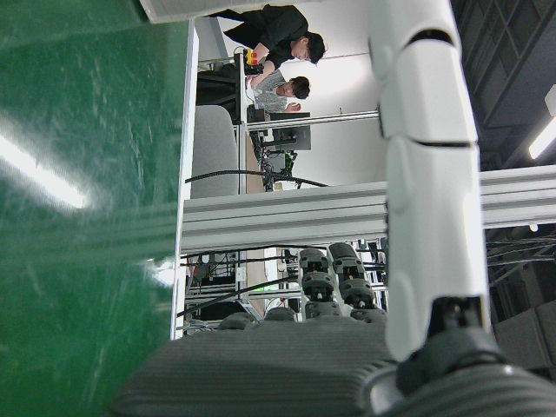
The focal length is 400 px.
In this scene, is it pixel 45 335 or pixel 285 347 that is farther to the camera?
pixel 45 335

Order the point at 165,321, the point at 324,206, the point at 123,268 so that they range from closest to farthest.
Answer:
the point at 123,268, the point at 165,321, the point at 324,206

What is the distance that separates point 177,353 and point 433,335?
0.170 feet

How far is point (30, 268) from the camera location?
0.148 meters

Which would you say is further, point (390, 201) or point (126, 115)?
point (126, 115)

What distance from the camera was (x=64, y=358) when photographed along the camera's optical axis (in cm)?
16.4

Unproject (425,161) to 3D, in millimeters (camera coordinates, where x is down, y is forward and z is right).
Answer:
(-9, 72, 26)

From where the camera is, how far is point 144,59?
280 mm

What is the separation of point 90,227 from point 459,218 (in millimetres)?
174

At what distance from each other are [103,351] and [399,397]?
0.555 feet

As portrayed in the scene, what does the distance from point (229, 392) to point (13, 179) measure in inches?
4.65

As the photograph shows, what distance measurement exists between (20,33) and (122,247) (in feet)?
0.376

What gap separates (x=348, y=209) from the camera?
457mm

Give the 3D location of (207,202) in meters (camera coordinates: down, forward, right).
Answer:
(-0.010, 0.484, -0.086)

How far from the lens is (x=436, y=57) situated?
77 millimetres

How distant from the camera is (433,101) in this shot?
0.245 ft

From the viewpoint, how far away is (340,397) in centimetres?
7.1

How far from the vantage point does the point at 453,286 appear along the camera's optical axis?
6.7 centimetres

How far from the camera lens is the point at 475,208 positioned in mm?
70

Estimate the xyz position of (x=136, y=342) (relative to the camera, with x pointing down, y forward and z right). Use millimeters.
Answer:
(76, 233, -82)

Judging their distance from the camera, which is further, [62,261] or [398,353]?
[62,261]

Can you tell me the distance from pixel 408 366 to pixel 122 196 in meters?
0.198

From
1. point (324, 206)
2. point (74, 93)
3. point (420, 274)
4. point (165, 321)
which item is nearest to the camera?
point (420, 274)
